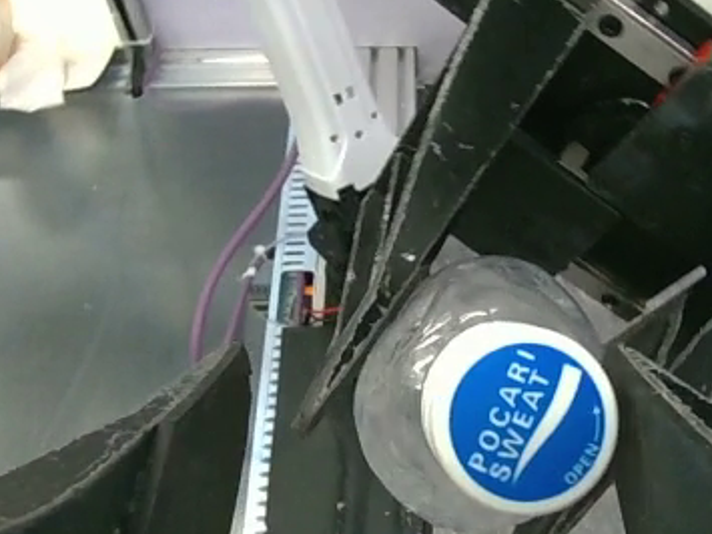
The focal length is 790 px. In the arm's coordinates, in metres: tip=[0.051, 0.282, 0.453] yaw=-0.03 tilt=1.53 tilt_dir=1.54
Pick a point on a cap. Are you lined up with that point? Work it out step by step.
Cap: pixel (518, 400)
Where the gripper would land if lowered straight down: (427, 376)
Error right in the image ≈ 0.015 m
Error up in the image ≈ -0.018 m
Image right, in the arm's axes = (cos(yaw), sin(yaw)) = (cos(-0.03), sin(-0.03)) = (1.000, -0.030)
Image up, in the arm's axes = (-sin(yaw), cos(yaw)) = (0.030, 1.000)
Move = error right × image right + error up × image up = 0.015 × (1.000, -0.030) + (-0.018) × (0.030, 1.000) = (0.014, -0.018) m
New position = tip + move = (0.051, 0.282) + (0.014, -0.018) = (0.065, 0.264) m
Distance to move = √(0.014² + (-0.018)²) = 0.023 m
Lined up (within 0.02 m)? 0.023 ≥ 0.02, so no
